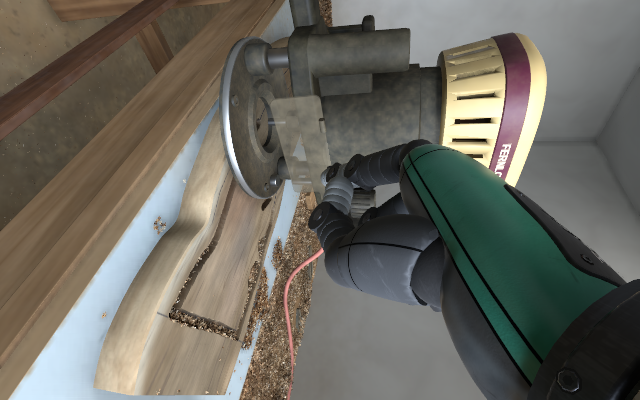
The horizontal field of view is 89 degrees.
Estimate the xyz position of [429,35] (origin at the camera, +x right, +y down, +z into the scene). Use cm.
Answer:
(86.3, -129.7, 257.7)

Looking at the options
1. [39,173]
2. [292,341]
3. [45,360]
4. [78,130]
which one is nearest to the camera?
[45,360]

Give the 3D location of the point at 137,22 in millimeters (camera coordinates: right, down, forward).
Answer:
(-310, -302, 556)

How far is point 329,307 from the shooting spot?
2.324 meters

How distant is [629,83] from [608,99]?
0.161 meters

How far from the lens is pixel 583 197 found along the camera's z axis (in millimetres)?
2609

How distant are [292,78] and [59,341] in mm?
234

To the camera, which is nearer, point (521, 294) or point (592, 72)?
point (521, 294)

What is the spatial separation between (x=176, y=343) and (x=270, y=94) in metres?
0.261

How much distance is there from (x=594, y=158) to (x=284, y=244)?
3405 mm

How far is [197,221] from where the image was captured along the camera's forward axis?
0.271m

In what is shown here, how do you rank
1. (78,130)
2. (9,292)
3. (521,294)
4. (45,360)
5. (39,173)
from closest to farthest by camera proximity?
(521,294) → (45,360) → (9,292) → (39,173) → (78,130)

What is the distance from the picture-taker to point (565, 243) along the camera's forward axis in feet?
0.262

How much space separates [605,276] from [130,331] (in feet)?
0.788

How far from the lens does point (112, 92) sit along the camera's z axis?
1114mm

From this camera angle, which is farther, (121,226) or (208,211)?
(208,211)

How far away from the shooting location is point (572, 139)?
3.025 meters

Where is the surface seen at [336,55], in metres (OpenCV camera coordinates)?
(0.013, -0.112, 0.254)

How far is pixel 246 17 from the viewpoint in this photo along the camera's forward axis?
0.474 m

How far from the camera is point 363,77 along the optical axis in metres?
0.276

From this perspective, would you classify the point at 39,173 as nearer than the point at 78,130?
Yes

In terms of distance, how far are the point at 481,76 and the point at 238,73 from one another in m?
0.204

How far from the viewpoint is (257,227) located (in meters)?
0.368
